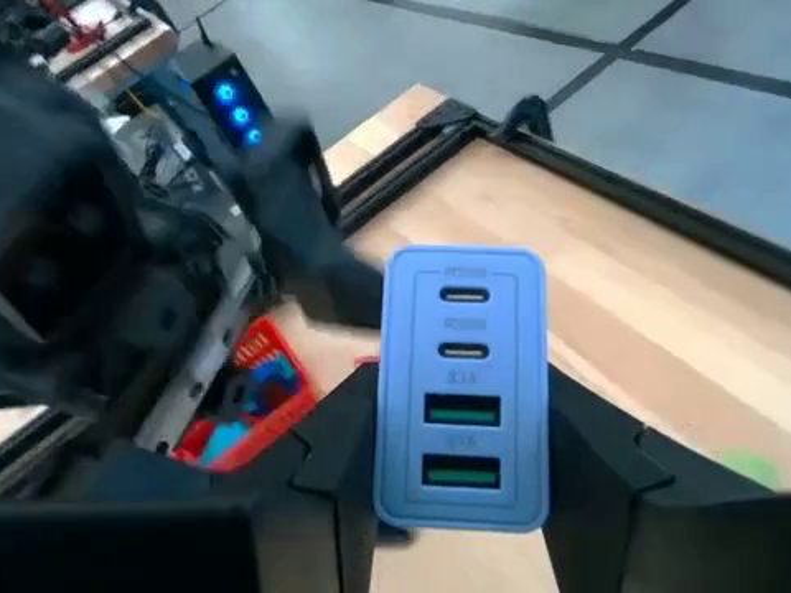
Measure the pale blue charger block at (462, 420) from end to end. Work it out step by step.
Physical size ≈ 4.5 cm
Edge pixels: (462, 246), (462, 529)
Size in pixels = 529 − 246 = 283 px
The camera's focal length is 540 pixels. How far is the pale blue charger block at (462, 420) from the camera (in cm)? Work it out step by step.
Depth = focal length × physical size / size in pixels = 540 × 4.5 / 283 = 8.6 cm
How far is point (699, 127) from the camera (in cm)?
170.4
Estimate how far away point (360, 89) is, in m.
2.683
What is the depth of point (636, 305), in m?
0.451
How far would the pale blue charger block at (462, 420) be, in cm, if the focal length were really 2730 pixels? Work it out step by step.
Depth = focal length × physical size / size in pixels = 2730 × 4.5 / 283 = 43.4 cm
